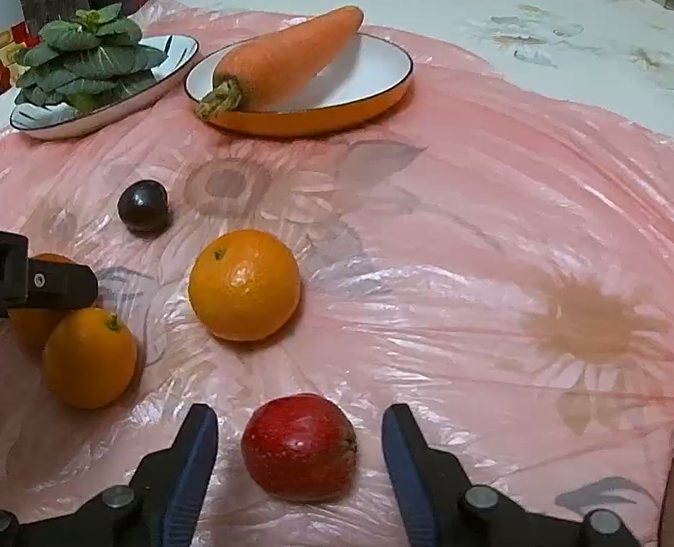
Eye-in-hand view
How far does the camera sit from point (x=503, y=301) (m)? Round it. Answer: 0.17 metres
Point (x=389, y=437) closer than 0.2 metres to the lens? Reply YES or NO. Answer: YES
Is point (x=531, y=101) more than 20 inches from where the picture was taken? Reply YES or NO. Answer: NO
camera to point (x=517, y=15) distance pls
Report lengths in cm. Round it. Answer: 46 centimetres
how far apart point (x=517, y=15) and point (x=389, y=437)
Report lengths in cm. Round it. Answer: 57 centimetres
